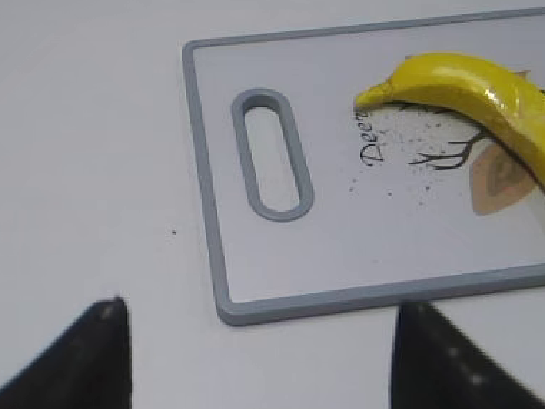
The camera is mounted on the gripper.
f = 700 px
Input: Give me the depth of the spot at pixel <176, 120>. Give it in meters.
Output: 0.467
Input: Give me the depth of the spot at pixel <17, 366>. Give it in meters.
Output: 0.361
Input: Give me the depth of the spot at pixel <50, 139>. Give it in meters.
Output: 0.454
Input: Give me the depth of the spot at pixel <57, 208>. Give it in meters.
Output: 0.421
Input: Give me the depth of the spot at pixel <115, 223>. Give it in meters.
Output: 0.415
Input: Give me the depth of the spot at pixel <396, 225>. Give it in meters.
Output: 0.412
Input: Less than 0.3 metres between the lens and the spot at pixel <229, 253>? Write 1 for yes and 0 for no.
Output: 0
